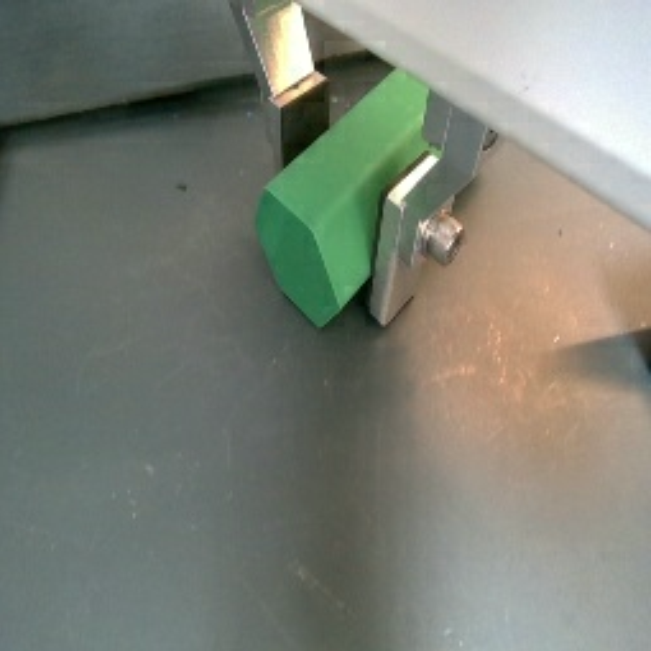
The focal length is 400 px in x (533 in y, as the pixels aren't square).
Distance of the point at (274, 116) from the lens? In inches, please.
5.3 inches.
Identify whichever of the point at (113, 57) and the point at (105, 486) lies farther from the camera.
The point at (113, 57).
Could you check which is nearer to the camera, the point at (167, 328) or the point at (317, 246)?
The point at (317, 246).
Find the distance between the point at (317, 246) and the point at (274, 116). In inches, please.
1.7 inches.
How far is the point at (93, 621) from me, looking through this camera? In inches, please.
4.0 inches.
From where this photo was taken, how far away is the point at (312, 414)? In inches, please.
5.0 inches.
